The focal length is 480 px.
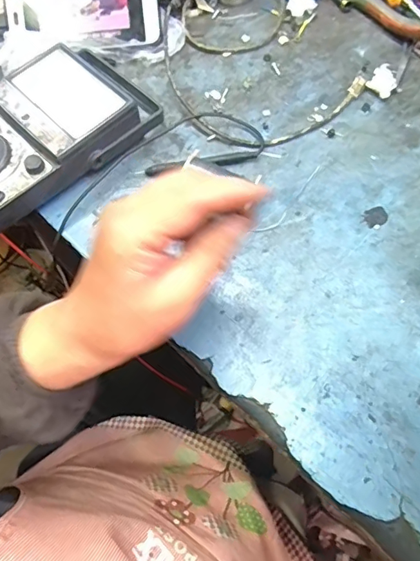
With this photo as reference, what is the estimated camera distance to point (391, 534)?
31.0 centimetres

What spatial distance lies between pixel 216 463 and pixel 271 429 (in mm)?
107

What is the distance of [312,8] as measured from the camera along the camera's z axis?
506 millimetres

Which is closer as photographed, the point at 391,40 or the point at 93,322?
the point at 93,322

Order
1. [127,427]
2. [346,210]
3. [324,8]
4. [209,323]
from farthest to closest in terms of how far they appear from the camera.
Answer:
1. [324,8]
2. [127,427]
3. [346,210]
4. [209,323]

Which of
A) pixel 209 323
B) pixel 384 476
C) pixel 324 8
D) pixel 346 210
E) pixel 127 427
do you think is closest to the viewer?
pixel 384 476

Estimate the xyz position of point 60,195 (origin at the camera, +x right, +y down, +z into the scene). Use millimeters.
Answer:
(-133, -76, 421)

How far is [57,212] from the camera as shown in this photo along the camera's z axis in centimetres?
42.0

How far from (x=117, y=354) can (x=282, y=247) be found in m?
0.17

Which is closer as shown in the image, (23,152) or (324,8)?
(23,152)

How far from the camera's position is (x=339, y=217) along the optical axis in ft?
1.33

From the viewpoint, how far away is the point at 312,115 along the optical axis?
1.481ft

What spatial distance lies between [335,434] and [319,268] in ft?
0.41

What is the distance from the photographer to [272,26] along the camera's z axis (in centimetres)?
50.1

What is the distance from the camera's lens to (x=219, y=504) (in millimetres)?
376

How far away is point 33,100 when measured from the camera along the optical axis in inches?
17.14

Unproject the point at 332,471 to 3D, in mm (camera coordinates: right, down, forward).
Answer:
(80, 125, 322)

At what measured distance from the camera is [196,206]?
0.27m

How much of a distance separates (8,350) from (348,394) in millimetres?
231

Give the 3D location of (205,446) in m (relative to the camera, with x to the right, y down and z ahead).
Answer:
(-0.005, 0.149, 0.436)

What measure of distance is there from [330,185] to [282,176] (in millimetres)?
42

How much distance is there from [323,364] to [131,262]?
0.564 feet

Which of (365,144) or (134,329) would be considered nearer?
(134,329)
